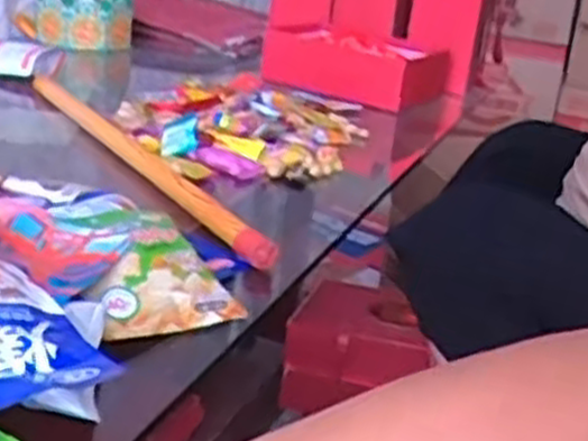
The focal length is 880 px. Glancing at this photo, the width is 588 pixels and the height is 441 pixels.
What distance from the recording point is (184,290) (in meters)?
0.679

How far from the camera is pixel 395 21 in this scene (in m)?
1.644

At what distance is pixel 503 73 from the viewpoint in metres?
2.561

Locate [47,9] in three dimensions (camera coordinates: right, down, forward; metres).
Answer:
(-0.424, -0.364, 1.538)

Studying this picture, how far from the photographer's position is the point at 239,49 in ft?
5.365

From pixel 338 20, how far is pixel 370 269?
1.723ft

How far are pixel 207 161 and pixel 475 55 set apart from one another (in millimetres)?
813

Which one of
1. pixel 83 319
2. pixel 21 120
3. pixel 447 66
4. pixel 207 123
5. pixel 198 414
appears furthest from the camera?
pixel 447 66

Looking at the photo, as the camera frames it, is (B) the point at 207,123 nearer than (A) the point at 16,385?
No

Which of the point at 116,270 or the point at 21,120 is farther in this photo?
the point at 21,120

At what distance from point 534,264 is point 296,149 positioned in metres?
0.325

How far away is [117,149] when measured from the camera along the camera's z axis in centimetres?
102.1

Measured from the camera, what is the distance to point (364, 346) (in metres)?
1.100

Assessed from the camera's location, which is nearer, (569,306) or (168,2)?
(569,306)

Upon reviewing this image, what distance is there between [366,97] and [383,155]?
0.608ft

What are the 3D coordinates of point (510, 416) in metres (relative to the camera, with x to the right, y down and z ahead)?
(0.068, 0.062, 0.276)

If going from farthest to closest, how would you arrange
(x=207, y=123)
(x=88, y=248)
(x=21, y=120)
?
1. (x=21, y=120)
2. (x=207, y=123)
3. (x=88, y=248)

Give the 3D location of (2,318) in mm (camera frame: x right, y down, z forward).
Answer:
(-167, 56, 517)

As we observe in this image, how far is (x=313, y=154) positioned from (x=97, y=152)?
25.8cm

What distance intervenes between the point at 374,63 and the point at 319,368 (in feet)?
1.844

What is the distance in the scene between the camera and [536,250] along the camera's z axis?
0.870 metres

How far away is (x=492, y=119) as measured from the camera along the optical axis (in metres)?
2.765

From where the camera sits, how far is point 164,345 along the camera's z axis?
2.196ft
